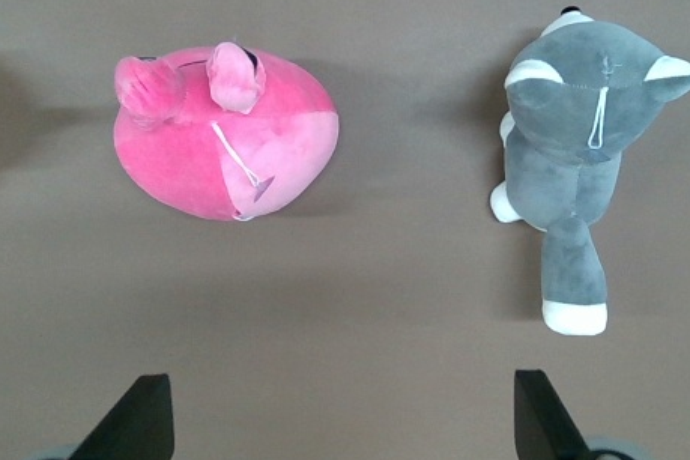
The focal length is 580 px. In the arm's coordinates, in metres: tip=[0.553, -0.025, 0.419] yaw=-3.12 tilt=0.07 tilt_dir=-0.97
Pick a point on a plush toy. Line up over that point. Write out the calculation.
Plush toy: at (226, 130)
Going straight down, the gripper lands at: (385, 207)
Offset right in the picture ≈ -0.110 m
Offset up in the picture ≈ 0.077 m
Picture right, in the arm's axes = (cos(yaw), sin(yaw)) = (cos(-3.12), sin(-3.12)) = (-1.000, -0.022)
Picture up, in the arm's axes = (-sin(yaw), cos(yaw)) = (0.022, -1.000)
Move = offset right × picture right + offset up × picture up = -0.110 × (-1.000, -0.022) + 0.077 × (0.022, -1.000) = (0.112, -0.075) m
New position = tip + move = (0.553, -0.025) + (0.112, -0.075) = (0.665, -0.100) m
Distance to move = √(0.112² + (-0.075)²) = 0.135 m
Lined up before the move (within 0.02 m)? 0.135 ≥ 0.02, so no
